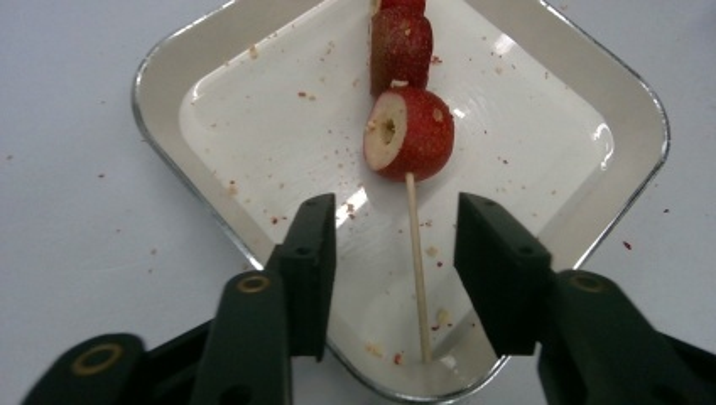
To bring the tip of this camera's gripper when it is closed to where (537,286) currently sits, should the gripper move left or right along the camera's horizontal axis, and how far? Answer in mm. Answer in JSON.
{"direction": "right", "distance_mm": 23}

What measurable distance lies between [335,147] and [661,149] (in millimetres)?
117

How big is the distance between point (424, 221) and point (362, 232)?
23mm

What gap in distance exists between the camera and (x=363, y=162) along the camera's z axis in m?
0.135

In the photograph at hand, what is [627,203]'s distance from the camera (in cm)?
12.1

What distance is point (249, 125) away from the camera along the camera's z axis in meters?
0.136

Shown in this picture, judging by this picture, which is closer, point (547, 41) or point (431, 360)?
point (431, 360)

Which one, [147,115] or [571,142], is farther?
[571,142]

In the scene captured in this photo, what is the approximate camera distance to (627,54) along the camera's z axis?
0.552 ft

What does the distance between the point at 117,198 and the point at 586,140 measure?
179mm

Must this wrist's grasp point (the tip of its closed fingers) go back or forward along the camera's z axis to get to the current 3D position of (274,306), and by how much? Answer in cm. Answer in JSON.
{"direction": "back", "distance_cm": 5.2}

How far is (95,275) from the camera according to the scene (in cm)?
11.7

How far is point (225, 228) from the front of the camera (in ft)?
0.349

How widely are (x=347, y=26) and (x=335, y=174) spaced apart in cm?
6.9

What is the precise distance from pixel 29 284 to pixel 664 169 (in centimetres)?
23.6

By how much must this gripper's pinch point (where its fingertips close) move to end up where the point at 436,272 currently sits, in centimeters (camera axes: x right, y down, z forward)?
(1.6, 1.7, 1.1)

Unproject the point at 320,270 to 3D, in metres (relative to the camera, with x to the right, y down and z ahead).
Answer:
(-0.007, 0.013, 0.070)

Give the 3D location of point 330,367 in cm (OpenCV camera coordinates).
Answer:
(-0.8, 5.2, 11.4)

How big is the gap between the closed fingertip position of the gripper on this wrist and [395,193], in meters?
0.022

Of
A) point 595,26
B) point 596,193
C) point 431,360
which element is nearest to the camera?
point 431,360

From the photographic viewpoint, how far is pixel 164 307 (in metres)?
0.116

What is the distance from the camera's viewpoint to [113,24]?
14.9 centimetres

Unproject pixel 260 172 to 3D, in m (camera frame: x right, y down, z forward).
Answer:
(-0.034, -0.010, 0.130)

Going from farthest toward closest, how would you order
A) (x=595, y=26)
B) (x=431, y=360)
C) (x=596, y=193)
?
1. (x=595, y=26)
2. (x=596, y=193)
3. (x=431, y=360)

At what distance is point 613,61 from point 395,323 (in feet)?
0.426

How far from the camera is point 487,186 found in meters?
0.136
